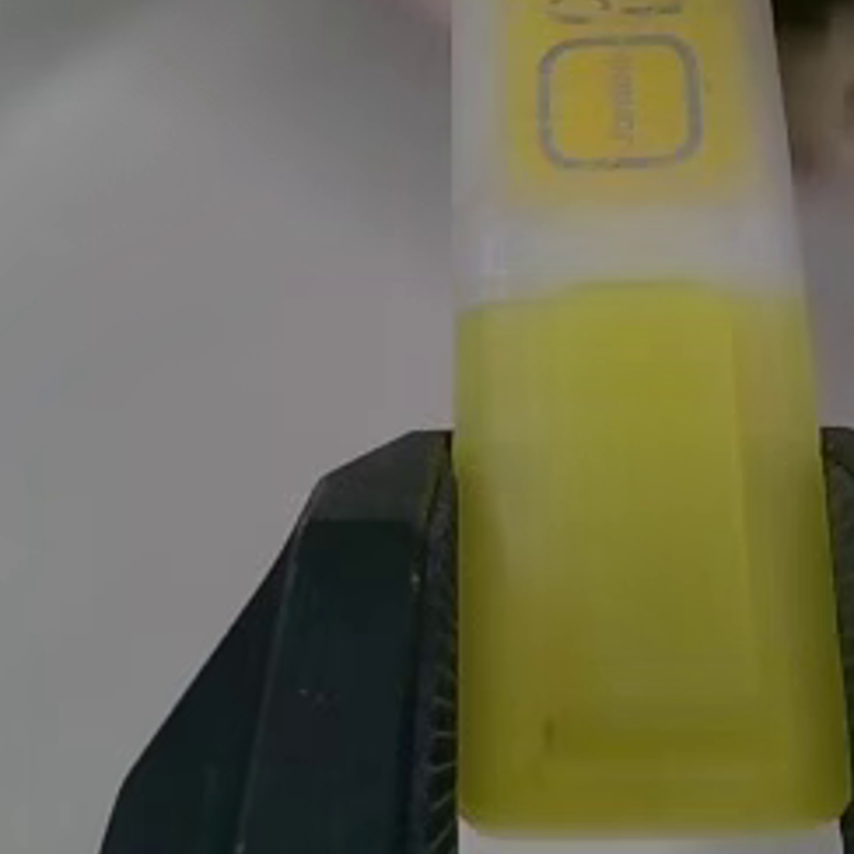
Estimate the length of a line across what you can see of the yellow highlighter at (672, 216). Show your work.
Real size ≈ 2.4 cm
Edges: (455, 221), (791, 214)
Size in pixels = √((791 - 455)² + (221 - 214)²) = 336 px
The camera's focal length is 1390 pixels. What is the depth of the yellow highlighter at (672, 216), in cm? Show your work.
Depth = focal length · real size / size in pixels = 1390 · 2.4 / 336 = 9.9 cm
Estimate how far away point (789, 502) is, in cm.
8.8
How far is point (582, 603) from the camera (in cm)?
8.5
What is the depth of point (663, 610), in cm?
8.5
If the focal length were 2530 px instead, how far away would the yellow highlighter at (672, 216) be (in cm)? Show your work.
Depth = focal length · real size / size in pixels = 2530 · 2.4 / 336 = 18.1 cm
